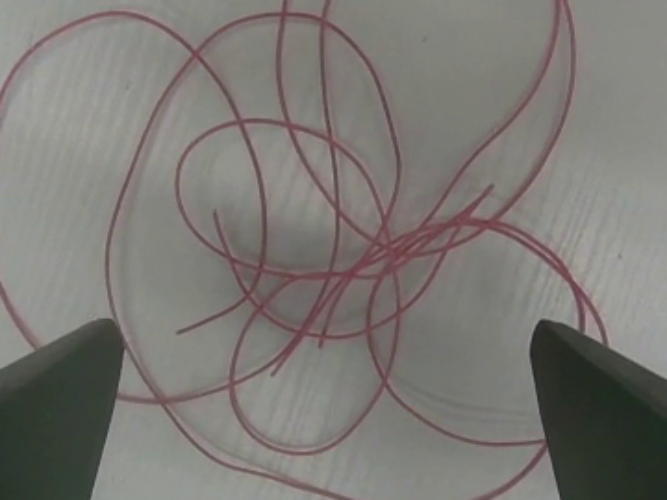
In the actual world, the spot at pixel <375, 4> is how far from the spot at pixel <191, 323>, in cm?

about 10.9 cm

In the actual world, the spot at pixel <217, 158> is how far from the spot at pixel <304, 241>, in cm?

about 3.6 cm

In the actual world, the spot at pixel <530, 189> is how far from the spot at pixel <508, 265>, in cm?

about 2.3 cm

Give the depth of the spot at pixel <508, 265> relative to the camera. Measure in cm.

about 21.2 cm

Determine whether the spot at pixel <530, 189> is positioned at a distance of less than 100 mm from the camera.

no

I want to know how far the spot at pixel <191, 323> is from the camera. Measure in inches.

about 8.7 in

